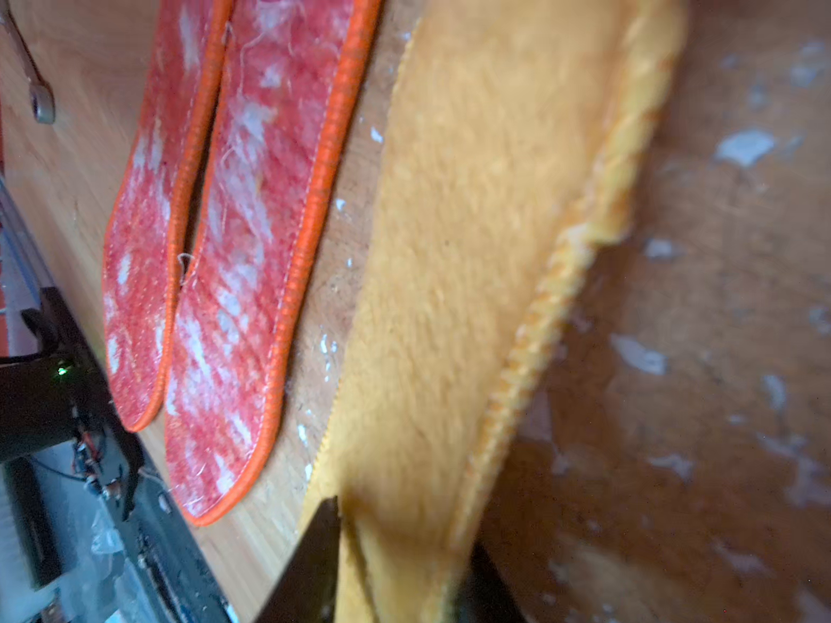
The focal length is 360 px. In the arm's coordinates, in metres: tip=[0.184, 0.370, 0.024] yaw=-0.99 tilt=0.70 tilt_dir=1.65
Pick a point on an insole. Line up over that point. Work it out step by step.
Insole: at (297, 45)
Going straight down, the gripper lands at: (389, 515)
Error right in the image ≈ -0.034 m
Error up in the image ≈ 0.117 m
Image right, in the arm's axes = (cos(yaw), sin(yaw)) = (cos(-0.99), sin(-0.99)) = (0.549, -0.836)
Image up, in the arm's axes = (-sin(yaw), cos(yaw)) = (0.836, 0.549)
Move = error right × image right + error up × image up = -0.034 × (0.549, -0.836) + 0.117 × (0.836, 0.549) = (0.079, 0.093) m
New position = tip + move = (0.184, 0.370) + (0.079, 0.093) = (0.263, 0.463) m
Distance to move = √(0.079² + 0.093²) = 0.122 m
Lined up to begin with (within 0.02 m)? 0.122 ≥ 0.02, so no
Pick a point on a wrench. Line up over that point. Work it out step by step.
Wrench: at (41, 94)
Going straight down, the gripper lands at: (389, 515)
Error right in the image ≈ -0.297 m
Error up in the image ≈ 0.162 m
Image right, in the arm's axes = (cos(yaw), sin(yaw)) = (cos(-0.99), sin(-0.99)) = (0.549, -0.836)
Image up, in the arm's axes = (-sin(yaw), cos(yaw)) = (0.836, 0.549)
Move = error right × image right + error up × image up = -0.297 × (0.549, -0.836) + 0.162 × (0.836, 0.549) = (-0.028, 0.337) m
New position = tip + move = (0.184, 0.370) + (-0.028, 0.337) = (0.156, 0.707) m
Distance to move = √((-0.028)² + 0.337²) = 0.338 m
Lined up to begin with (within 0.02 m)? 0.338 ≥ 0.02, so no
